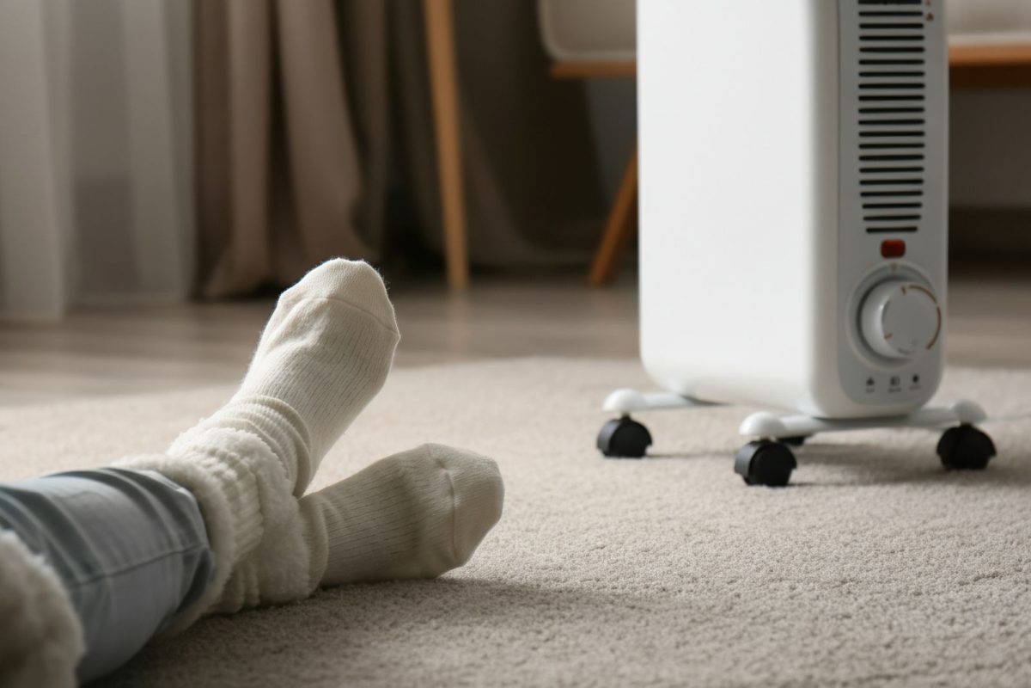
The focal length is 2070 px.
Is the heater control knob less than 2.8 m away from where the picture was taken? (yes/no)
yes

Please tell me the depth of the sock cuff at 222,496 as seen from the camera. Give it in meters. A rough figure will do.
1.3

How much farther than the knitted sock at 282,412 is the heater base at 795,433 from the camera (meters)? A rough figure will do.
0.3

Is it the case that the wooden chair leg at 618,227 is closer to the camera than the point at 362,501? (yes/no)
no

From this vantage point, how far off is the point at 14,131 (meters)? A rough figure will do.
2.9

In this picture, how far from the camera is the point at 139,219 (meters)? A rough figure will do.
3.2

Work out how far the point at 740,298 is from the camera's viewpoint. Give it in meters. A rough figure will do.
1.8

